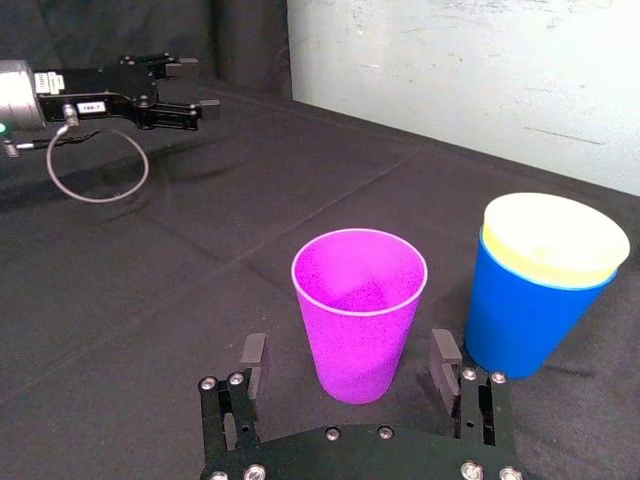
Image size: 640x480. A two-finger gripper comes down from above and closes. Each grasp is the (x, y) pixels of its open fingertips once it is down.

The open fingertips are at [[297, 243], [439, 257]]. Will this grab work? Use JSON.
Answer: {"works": false, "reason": "misses"}

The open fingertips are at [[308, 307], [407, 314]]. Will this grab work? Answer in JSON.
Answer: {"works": false, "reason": "too_narrow"}

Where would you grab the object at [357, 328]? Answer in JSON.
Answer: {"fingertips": [[275, 306], [441, 315]]}

